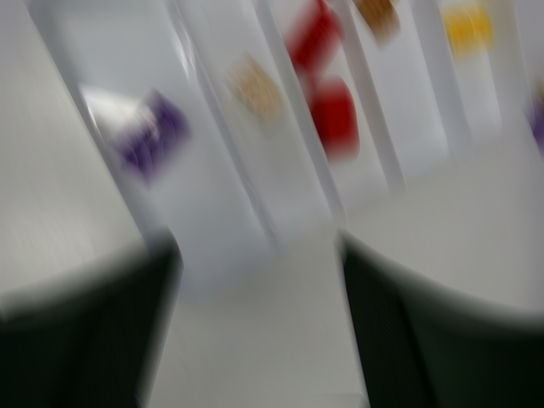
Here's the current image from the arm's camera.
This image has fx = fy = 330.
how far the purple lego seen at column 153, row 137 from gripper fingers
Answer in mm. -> I estimate 186 millimetres.
